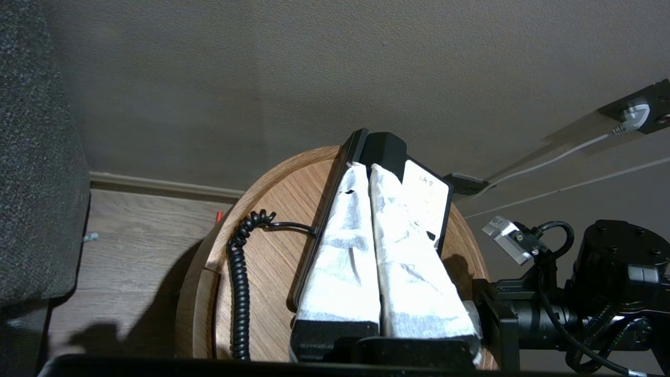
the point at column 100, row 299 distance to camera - 77 cm.
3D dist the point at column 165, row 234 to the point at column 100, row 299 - 20 cm.
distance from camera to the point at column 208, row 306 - 31 cm.
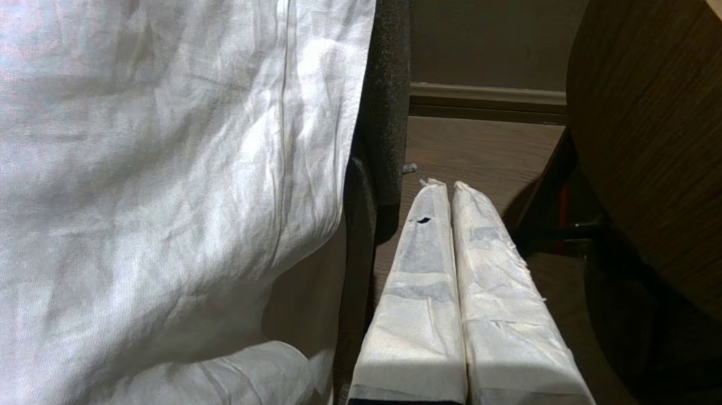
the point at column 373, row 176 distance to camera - 62 cm.
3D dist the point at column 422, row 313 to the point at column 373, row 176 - 54 cm.
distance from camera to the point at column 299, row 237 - 21 cm.
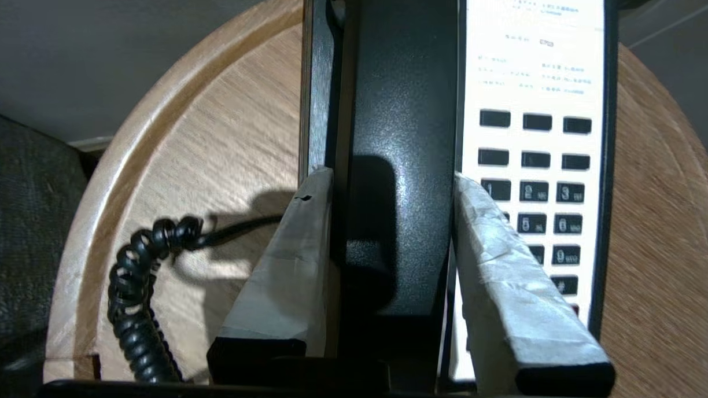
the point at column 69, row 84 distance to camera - 43 cm.
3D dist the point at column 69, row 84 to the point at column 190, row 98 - 34 cm.
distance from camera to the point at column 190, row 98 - 19 cm.
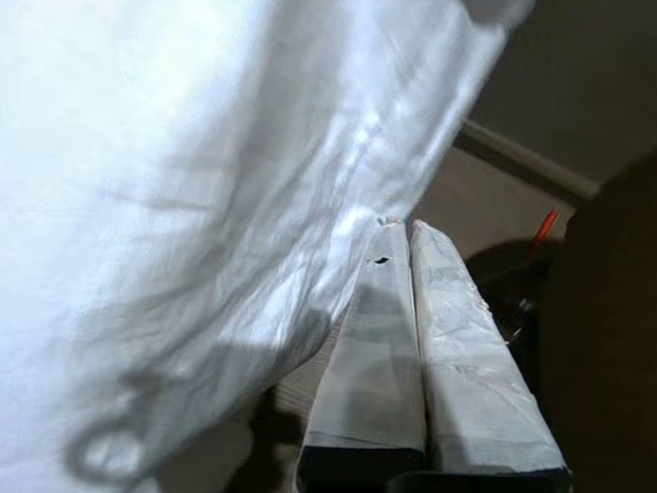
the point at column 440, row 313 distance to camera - 10 cm.
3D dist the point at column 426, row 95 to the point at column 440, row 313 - 15 cm.
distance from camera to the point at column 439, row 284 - 11 cm.
